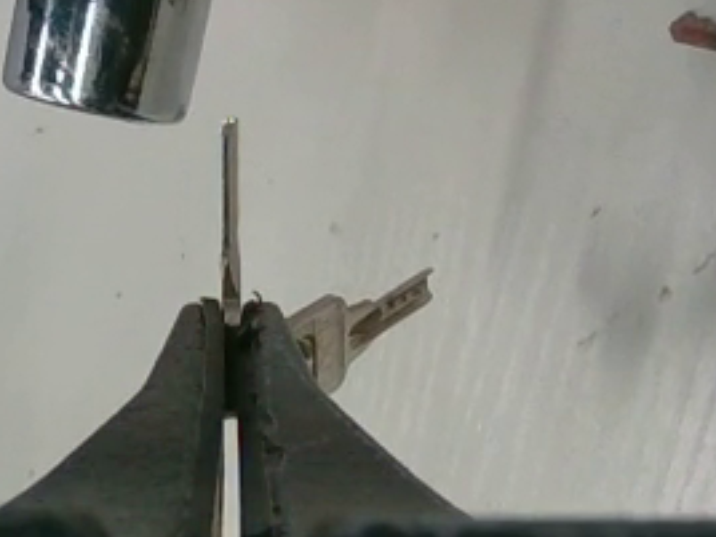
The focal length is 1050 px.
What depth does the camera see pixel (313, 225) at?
26.0 cm, roughly.
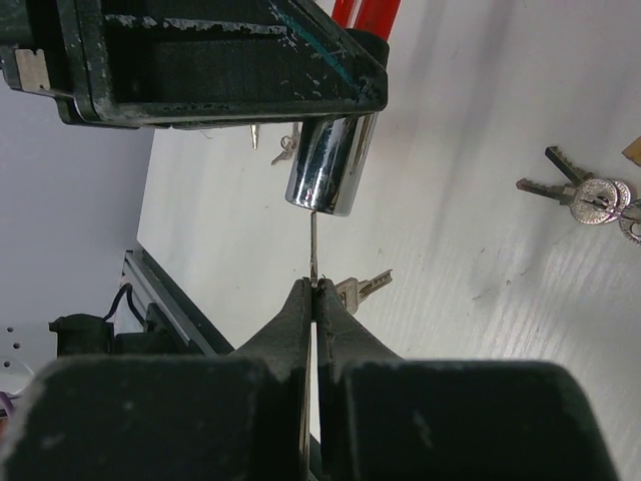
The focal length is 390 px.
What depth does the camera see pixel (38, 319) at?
70.2 cm, roughly.
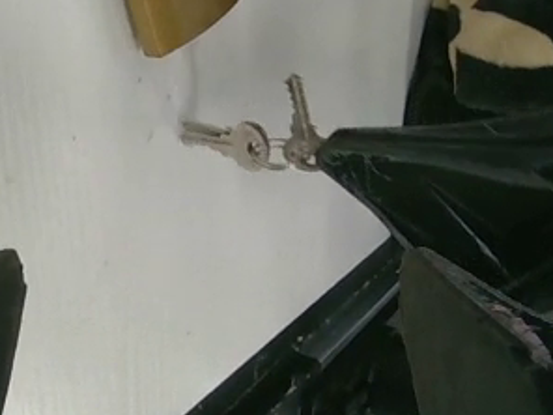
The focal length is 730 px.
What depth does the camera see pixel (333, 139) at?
26.7 cm, roughly.
